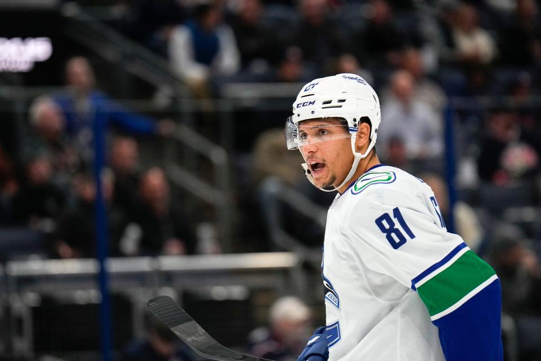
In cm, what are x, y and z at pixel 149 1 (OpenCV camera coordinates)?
(-122, -180, 1737)

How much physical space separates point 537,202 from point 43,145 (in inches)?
158

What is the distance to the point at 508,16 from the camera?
74.9ft

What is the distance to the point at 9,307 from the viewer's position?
35.8 ft

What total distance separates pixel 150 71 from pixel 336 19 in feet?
12.6

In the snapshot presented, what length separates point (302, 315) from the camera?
36.1ft

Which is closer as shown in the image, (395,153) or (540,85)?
(395,153)

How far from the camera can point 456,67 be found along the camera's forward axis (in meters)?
19.3

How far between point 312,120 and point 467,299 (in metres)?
0.97

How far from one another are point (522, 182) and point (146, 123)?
10.7 feet

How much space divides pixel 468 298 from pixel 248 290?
283 inches

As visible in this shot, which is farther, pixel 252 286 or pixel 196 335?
pixel 252 286

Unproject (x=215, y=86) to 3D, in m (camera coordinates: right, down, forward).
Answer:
(-0.48, -0.82, 15.09)

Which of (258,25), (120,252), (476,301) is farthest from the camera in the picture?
(258,25)

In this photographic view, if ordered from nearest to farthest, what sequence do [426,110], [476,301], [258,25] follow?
[476,301], [426,110], [258,25]

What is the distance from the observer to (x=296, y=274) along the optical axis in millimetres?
11867

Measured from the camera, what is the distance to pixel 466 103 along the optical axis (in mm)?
12070

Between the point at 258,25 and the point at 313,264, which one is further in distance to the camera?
the point at 258,25

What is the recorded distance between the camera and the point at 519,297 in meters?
12.1

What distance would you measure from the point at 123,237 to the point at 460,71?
8.33 metres

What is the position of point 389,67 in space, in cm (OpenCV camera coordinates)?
(126, -120, 1836)

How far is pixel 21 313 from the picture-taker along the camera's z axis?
433 inches

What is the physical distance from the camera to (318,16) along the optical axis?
17.6m
